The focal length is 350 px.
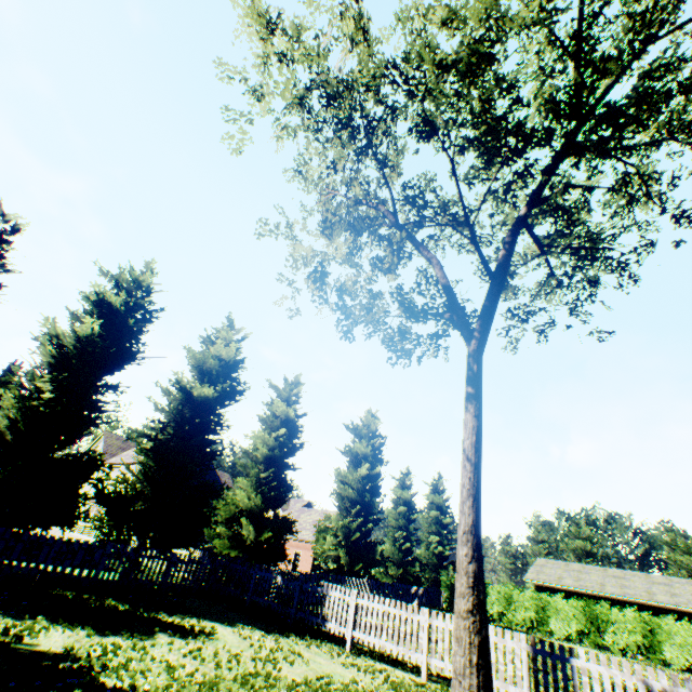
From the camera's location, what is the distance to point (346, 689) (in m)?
6.57

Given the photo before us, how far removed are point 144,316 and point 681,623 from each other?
38.4 meters

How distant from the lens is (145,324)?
53.1ft

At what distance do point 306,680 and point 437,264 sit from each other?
12.0m

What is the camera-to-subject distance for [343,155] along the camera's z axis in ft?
59.0

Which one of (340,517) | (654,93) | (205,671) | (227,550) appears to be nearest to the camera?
(205,671)

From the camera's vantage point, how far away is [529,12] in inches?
391

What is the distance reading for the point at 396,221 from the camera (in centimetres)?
1414

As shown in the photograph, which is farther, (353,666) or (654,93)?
(654,93)

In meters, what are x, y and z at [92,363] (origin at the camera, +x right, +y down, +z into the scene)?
(-9.70, 0.68, 13.23)

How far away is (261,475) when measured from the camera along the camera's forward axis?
2031 centimetres

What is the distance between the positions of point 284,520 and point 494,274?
1698 cm

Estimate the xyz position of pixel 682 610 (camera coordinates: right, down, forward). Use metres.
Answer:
(24.43, 19.17, 25.09)

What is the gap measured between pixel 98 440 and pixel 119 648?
5144cm

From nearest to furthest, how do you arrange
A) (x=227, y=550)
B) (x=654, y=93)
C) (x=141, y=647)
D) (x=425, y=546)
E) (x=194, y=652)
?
(x=141, y=647)
(x=194, y=652)
(x=654, y=93)
(x=227, y=550)
(x=425, y=546)

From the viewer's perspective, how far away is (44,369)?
43.9 ft

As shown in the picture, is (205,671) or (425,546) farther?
(425,546)

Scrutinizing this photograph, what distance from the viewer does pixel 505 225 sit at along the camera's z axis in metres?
13.7

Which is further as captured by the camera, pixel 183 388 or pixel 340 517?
pixel 340 517

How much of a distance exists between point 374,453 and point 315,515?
26.3 metres

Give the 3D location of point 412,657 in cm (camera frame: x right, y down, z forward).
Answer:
(178, 834, 925)

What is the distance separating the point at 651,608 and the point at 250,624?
105 ft

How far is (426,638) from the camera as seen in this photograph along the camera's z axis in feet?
30.2
